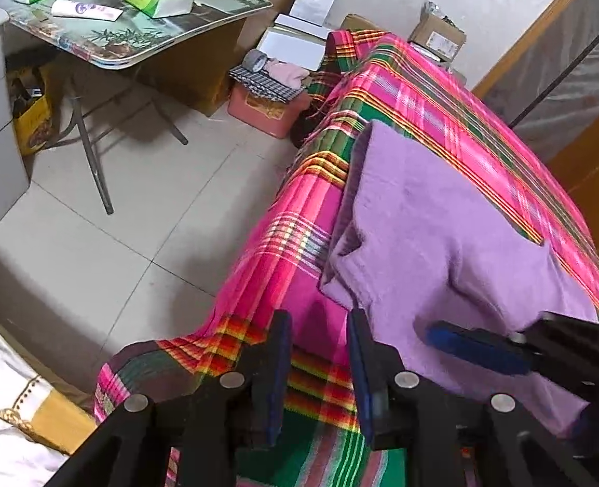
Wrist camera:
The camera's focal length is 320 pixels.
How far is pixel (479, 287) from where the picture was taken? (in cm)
19.1 centimetres
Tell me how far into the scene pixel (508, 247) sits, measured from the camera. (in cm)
24.7 centimetres
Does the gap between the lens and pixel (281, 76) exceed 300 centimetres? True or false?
False
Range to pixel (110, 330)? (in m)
0.690 metres
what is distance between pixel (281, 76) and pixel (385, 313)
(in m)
1.196 metres
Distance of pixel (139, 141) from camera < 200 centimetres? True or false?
True
